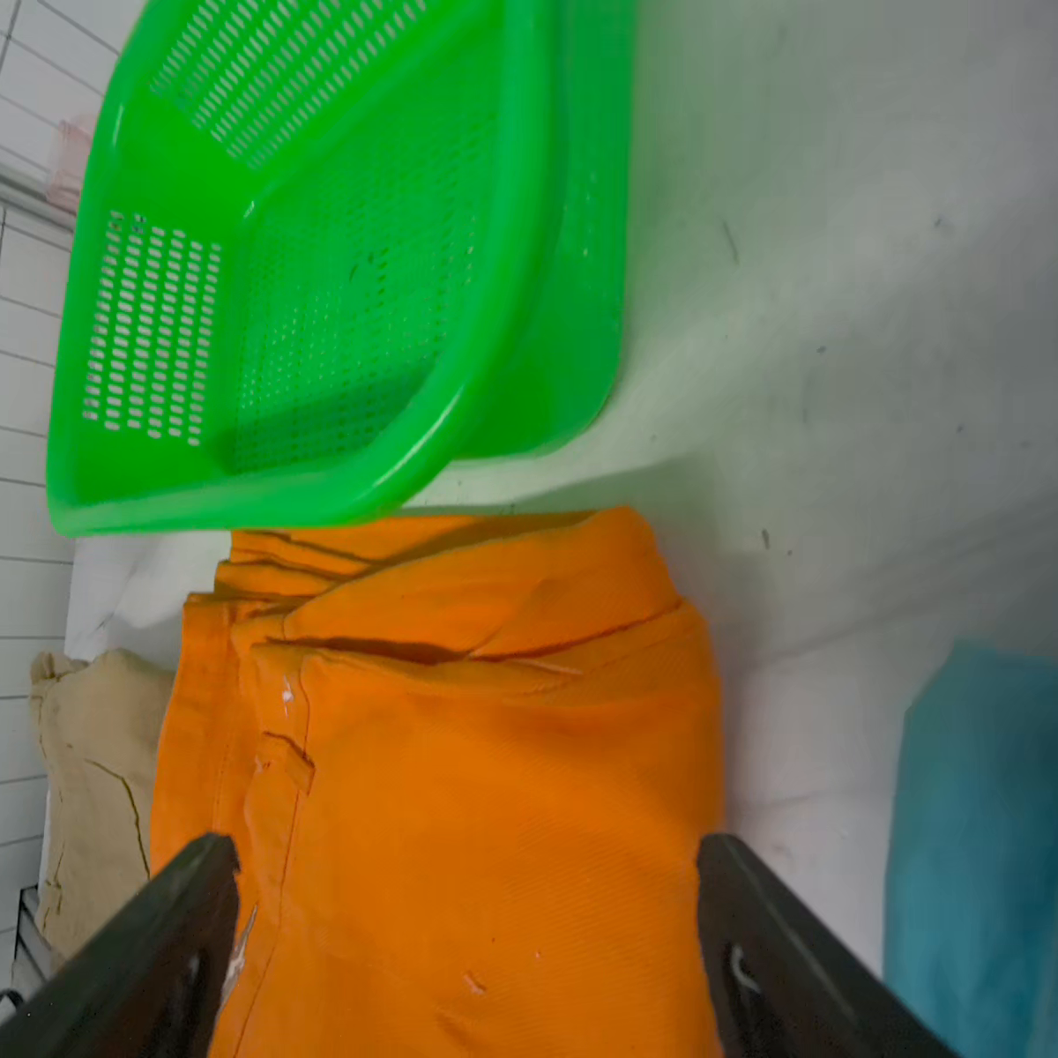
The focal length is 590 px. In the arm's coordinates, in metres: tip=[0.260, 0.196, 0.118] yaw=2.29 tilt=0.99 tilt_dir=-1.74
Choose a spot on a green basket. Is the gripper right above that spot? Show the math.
Green basket: at (344, 295)
Spot straight below the gripper: (693, 803)
Offset right in the image ≈ -0.182 m
Offset up in the image ≈ 0.223 m
Image right, in the arm's axes = (cos(yaw), sin(yaw)) = (cos(2.29), sin(2.29)) = (-0.659, 0.752)
Image up, in the arm's axes = (-sin(yaw), cos(yaw)) = (-0.752, -0.659)
Move = offset right × image right + offset up × image up = -0.182 × (-0.659, 0.752) + 0.223 × (-0.752, -0.659) = (-0.048, -0.284) m
New position = tip + move = (0.260, 0.196) + (-0.048, -0.284) = (0.212, -0.088) m
Length of the move = √((-0.048)² + (-0.284)²) = 0.288 m
Lined up (within 0.02 m)? 0.288 ≥ 0.02, so no
